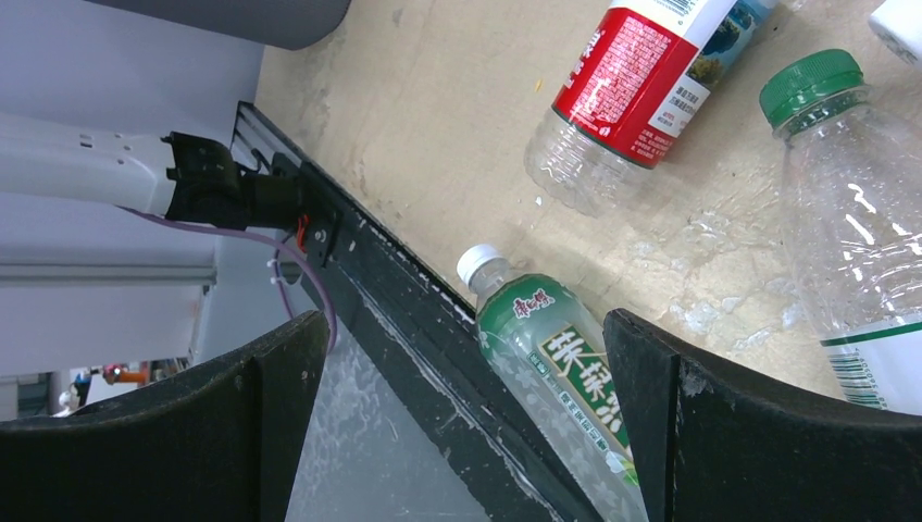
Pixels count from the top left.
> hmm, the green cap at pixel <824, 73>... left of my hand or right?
right
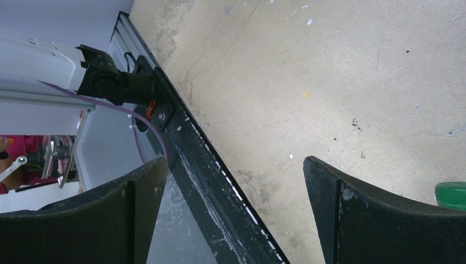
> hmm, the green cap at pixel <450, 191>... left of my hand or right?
right
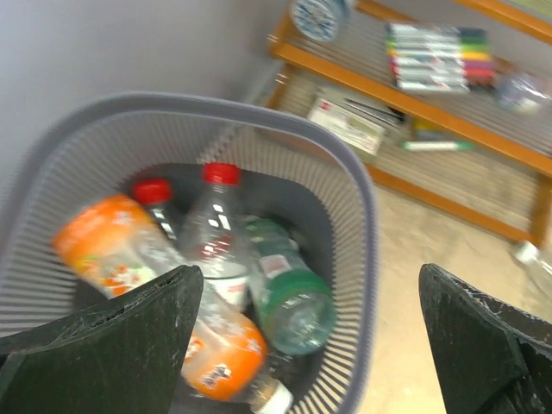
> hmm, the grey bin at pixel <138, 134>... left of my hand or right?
left
